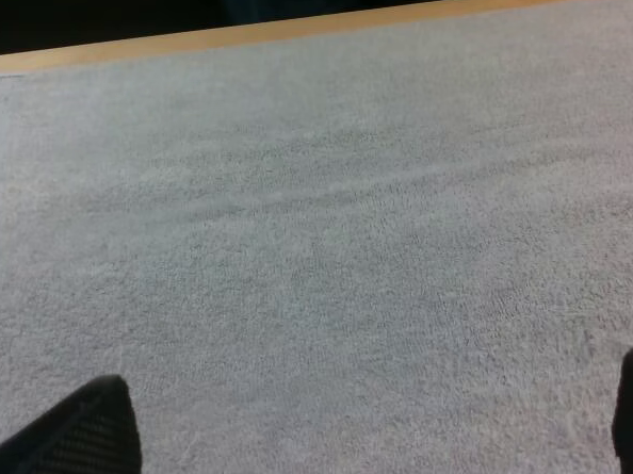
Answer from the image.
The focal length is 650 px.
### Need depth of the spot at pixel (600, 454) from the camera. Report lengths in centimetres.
Roughly 26.5 centimetres from the viewpoint.

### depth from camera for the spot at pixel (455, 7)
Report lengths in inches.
Its depth is about 21.7 inches.

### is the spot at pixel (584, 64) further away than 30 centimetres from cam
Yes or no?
yes

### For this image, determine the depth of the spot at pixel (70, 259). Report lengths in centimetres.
Roughly 38.6 centimetres from the viewpoint.

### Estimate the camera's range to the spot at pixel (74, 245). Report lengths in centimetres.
Roughly 39.4 centimetres from the viewpoint.

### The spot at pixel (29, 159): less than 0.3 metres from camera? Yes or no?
no

